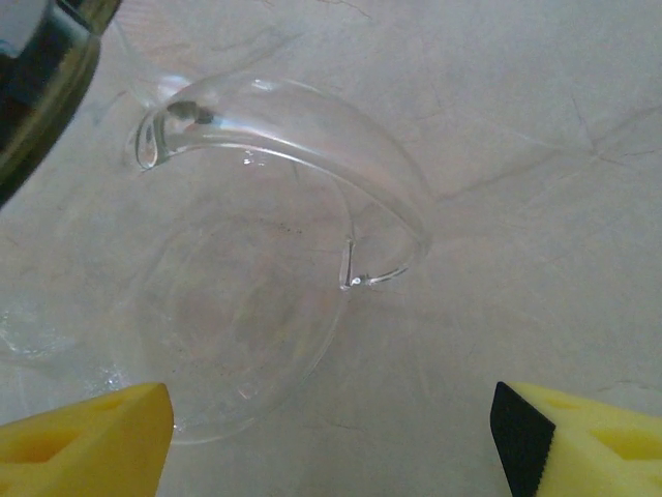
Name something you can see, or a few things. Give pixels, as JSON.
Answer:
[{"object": "clear glass dripper", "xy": [248, 259]}]

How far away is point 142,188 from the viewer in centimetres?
22.0

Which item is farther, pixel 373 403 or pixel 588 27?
pixel 588 27

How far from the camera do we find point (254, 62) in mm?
227

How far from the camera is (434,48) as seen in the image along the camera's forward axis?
6.62 inches

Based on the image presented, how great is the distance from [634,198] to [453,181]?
0.163 ft

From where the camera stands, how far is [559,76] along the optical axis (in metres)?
0.136

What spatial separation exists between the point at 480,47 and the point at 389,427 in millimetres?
142

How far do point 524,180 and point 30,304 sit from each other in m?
0.247

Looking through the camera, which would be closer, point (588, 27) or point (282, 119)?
point (588, 27)

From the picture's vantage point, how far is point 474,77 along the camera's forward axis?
5.98 inches

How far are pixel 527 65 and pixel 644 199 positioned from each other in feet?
0.213

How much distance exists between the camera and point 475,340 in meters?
0.111

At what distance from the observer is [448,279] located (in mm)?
122

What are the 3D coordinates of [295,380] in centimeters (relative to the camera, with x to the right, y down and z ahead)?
(-1.0, 4.2, 12.9)

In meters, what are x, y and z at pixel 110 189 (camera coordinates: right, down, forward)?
(-0.126, -0.035, 0.235)

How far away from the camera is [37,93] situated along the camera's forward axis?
0.052 meters

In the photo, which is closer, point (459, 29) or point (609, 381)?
point (609, 381)
